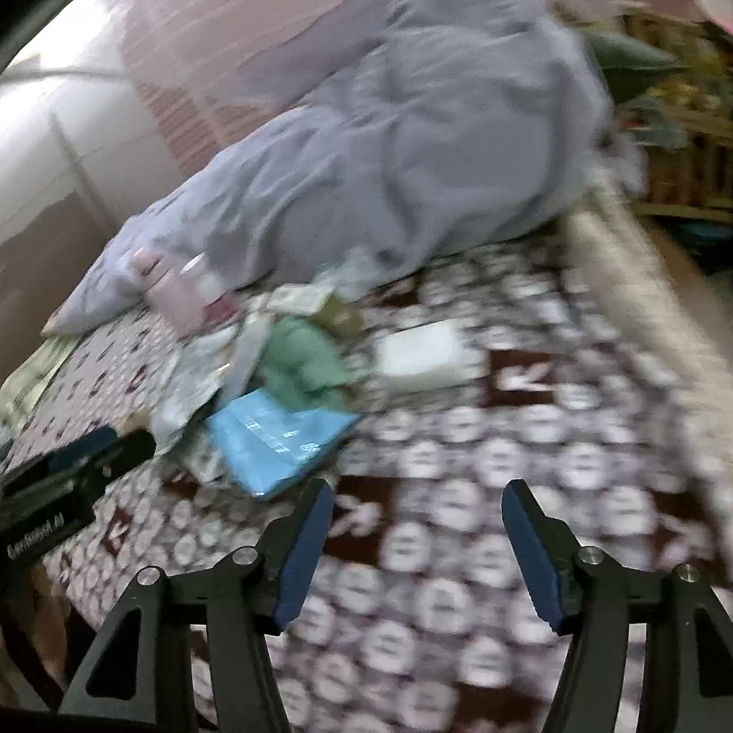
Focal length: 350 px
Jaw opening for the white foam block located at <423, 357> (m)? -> 0.062
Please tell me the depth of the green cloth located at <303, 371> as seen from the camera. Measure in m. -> 0.261
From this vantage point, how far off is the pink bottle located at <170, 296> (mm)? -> 418
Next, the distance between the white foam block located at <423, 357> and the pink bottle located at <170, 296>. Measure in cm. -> 43.3
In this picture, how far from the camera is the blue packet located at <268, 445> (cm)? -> 20.7
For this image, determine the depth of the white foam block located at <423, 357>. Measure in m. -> 0.228
